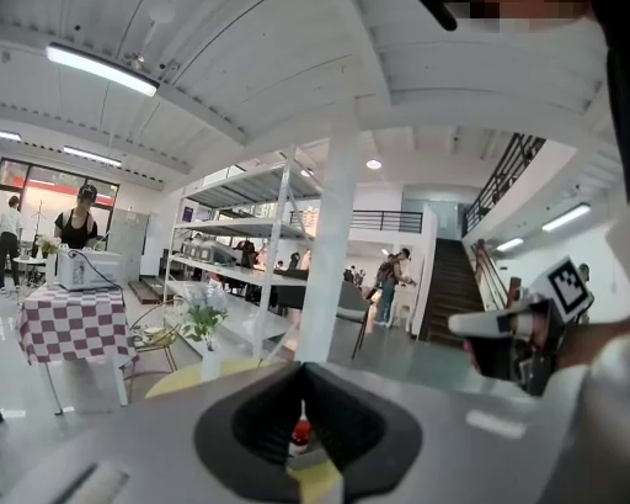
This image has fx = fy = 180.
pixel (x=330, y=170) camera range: 161 cm
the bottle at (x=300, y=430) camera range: 29 cm
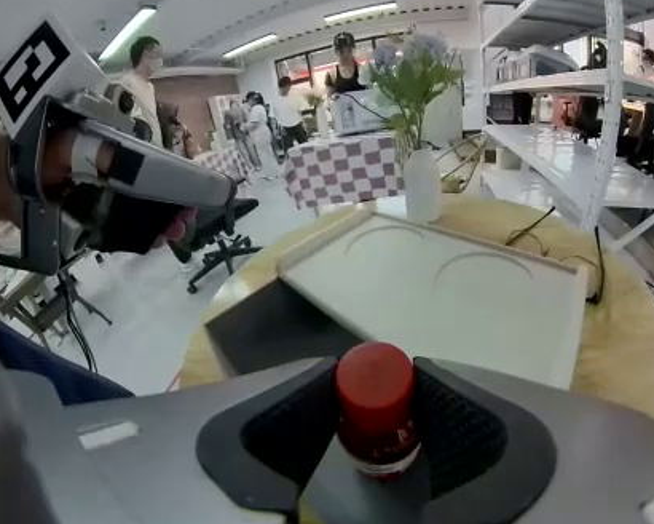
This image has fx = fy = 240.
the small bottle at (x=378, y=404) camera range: 9 cm
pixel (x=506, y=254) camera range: 17 cm
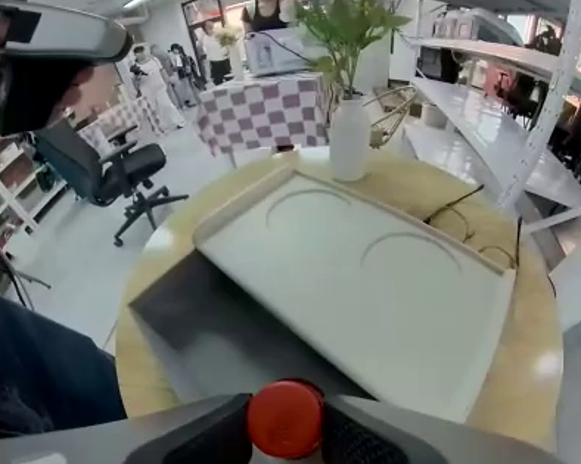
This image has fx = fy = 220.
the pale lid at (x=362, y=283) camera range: 15 cm
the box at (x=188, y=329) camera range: 19 cm
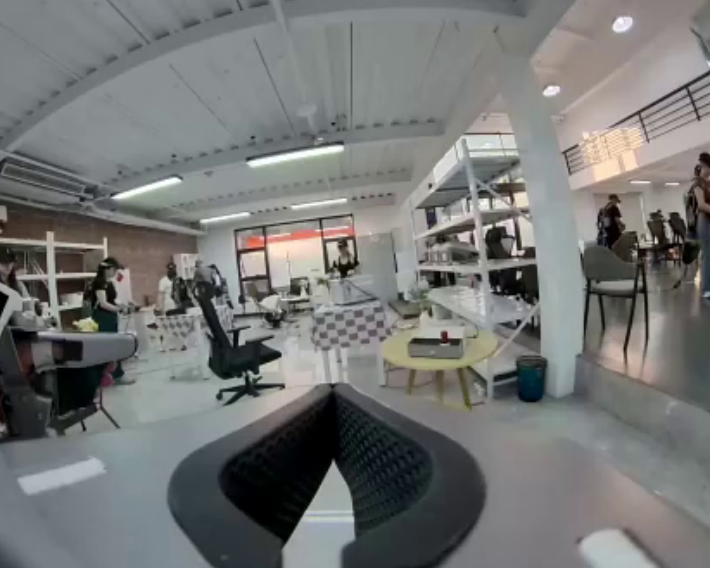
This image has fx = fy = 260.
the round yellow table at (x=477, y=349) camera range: 117 cm
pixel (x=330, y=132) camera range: 301 cm
